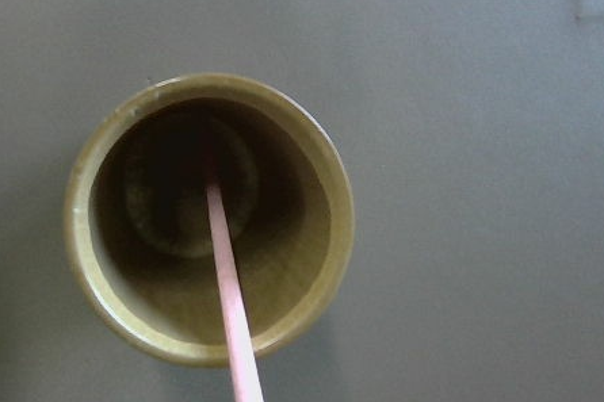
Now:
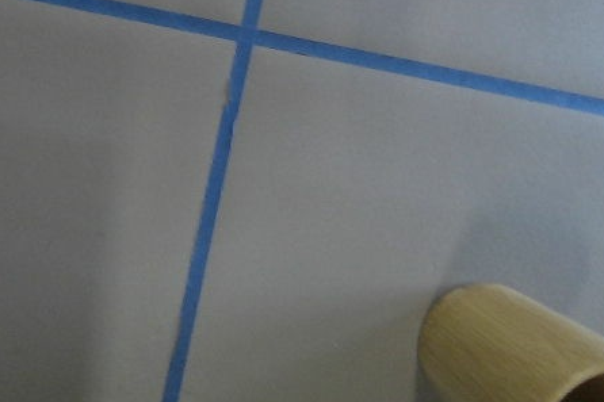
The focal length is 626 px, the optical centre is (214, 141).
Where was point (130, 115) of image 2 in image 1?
out of view
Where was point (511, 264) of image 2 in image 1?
[242, 38]
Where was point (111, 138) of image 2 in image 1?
out of view
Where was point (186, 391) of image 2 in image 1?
out of view
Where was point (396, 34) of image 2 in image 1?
out of view
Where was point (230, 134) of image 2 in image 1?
out of view
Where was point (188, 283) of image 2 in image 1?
out of view
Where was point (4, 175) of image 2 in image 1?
out of view
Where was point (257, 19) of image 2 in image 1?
out of view
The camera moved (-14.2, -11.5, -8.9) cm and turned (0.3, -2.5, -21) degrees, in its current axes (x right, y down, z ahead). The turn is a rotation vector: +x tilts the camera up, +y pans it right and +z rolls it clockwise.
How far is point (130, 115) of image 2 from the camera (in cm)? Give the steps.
Match in image 1: out of view, so can't triangulate
Depth by eye ≈ 38.5 cm
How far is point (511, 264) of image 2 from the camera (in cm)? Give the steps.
Match in image 1: (242, 38)
Lens distortion: small
With the camera's turn undone = (242, 38) rotated by (-0.3, 2.5, 21) degrees = (303, 63)
Parallax in x = 303 - 511 = -208 px
Pixels from centre = 303 - 214 = 89 px
Depth = (focal length * move right - pixels from centre * move ahead) / parallax = (626 * (-14.2) - 89 * (-8.9)) / (-208) = (-8889.2 - (-792.1)) / (-208) = -8097.1 / (-208) = 38.9 cm
